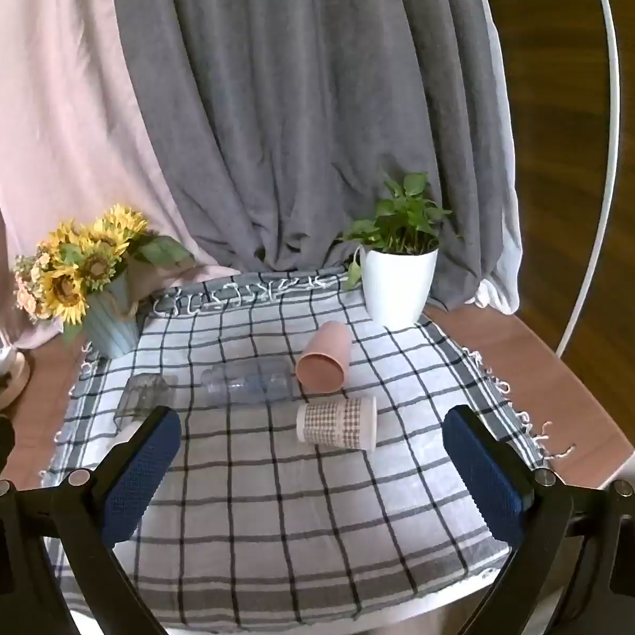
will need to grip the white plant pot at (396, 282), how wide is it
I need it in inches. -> 4.6 in
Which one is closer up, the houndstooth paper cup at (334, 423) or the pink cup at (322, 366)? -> The houndstooth paper cup
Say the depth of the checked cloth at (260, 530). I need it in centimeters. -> 29.7 cm
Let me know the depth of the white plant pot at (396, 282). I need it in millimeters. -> 521 mm
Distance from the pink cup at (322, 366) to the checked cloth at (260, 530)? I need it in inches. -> 9.8 in
